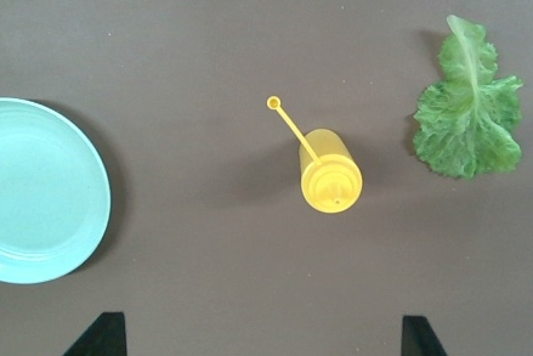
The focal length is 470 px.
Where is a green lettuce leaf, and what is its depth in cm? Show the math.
Pixel: (468, 116)
Edges: (466, 178), (471, 22)
Apparent size = sqrt((471 - 466)^2 + (178 - 22)^2) = 156 px
True size: about 16.0 cm
Depth = focal length * true size / apparent size = 470 * 16.0 / 156 = 48.2 cm
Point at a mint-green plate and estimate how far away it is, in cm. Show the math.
Pixel: (13, 186)
Edges: (12, 99), (12, 282)
Apparent size = 282 - 99 = 183 px
True size: about 19.9 cm
Depth = focal length * true size / apparent size = 470 * 19.9 / 183 = 51.1 cm
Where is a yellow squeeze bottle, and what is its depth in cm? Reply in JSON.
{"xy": [333, 182], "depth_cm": 35.5}
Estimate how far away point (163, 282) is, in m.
0.529
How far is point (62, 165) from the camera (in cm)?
49.5
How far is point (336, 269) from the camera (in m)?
0.527
